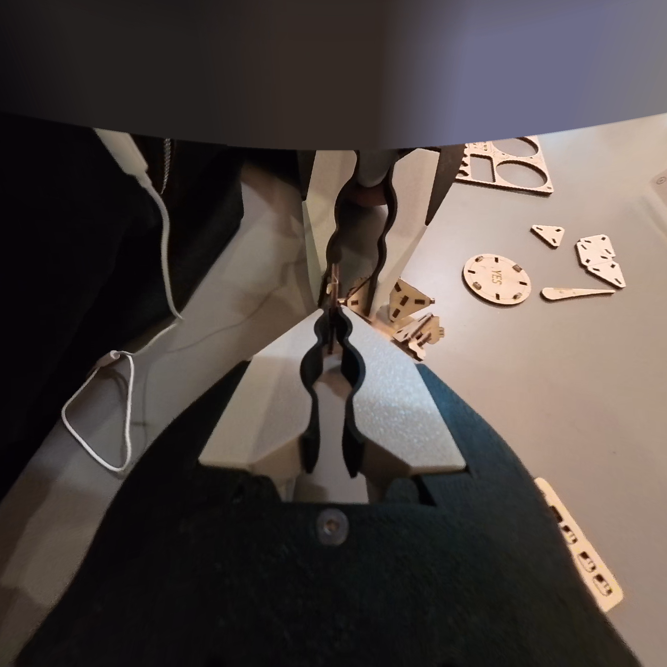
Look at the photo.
How far does the camera sit from the sheet located at <505, 169>? (in metres)

0.312 m

Let me know the depth of the small triangle located at <548, 234>. (in metres)

0.255 m

Does the spot at pixel <572, 437> appear deeper in the image than the spot at pixel <441, 471>? Yes or no?

yes

What depth does the camera see the spot at pixel <46, 449> at? (in metres)

0.153 m

The spot at pixel <17, 354> nearer to the lens than the spot at pixel <624, 426>? Yes or no?

yes

The small triangle located at <548, 234> from the sheet located at <505, 169>, distance? (in metres)

0.108 m

